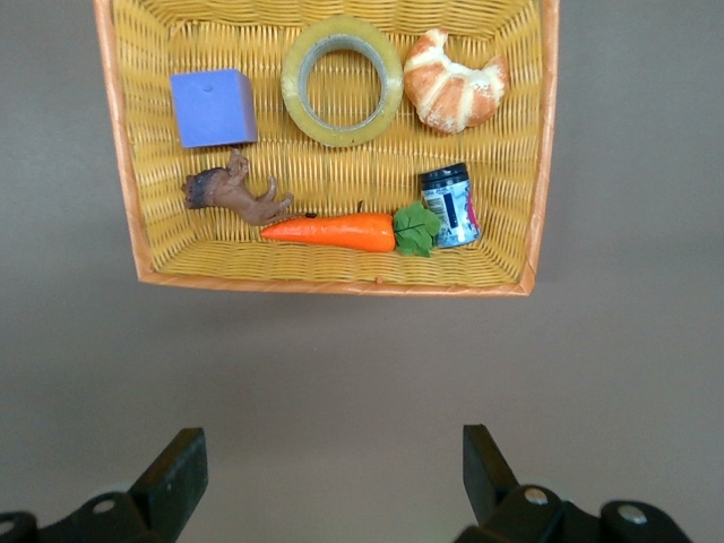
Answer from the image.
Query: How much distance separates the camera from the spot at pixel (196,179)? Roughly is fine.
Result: 0.43 meters
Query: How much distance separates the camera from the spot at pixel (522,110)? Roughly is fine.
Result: 0.41 meters
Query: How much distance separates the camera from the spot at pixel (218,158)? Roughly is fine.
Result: 0.45 meters
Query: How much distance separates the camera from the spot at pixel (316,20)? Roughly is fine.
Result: 0.42 meters
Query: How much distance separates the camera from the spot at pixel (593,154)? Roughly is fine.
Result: 0.46 meters
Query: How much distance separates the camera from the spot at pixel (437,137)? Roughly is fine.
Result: 0.45 meters
